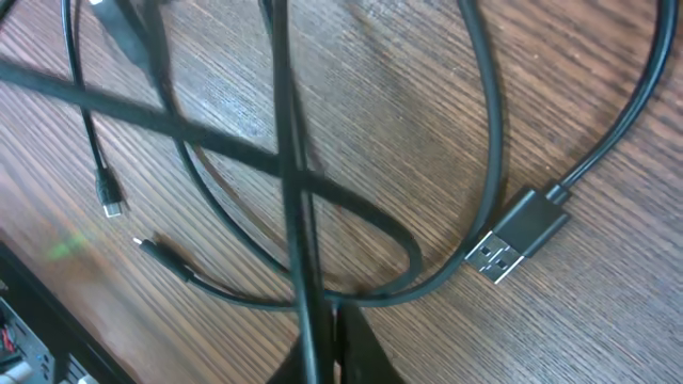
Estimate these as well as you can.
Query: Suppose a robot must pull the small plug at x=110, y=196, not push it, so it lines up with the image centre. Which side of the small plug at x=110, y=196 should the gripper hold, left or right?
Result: right
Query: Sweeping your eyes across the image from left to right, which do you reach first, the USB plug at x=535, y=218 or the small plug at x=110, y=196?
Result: the small plug
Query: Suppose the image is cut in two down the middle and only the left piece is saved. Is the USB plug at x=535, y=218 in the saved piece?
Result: no
